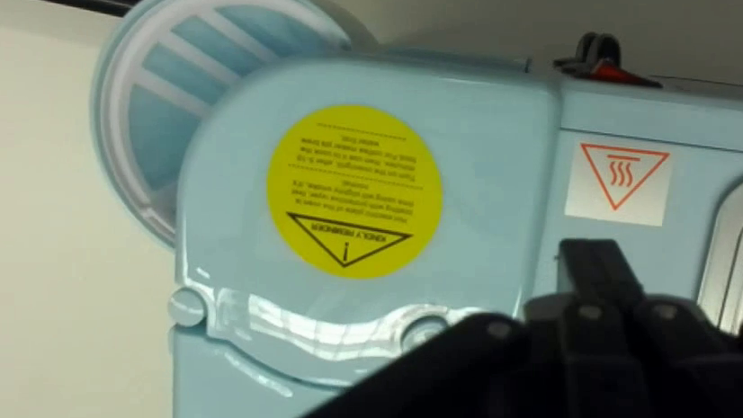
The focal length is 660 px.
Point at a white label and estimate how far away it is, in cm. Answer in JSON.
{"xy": [623, 179], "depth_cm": 23.6}
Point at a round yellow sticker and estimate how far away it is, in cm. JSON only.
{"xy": [354, 190], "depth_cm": 23.9}
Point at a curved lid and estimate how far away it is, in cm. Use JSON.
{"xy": [478, 188], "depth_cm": 23.5}
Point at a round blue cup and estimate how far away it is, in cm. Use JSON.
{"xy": [177, 77], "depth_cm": 27.0}
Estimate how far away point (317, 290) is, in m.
0.250
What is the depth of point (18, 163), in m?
0.468
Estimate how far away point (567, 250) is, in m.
0.161
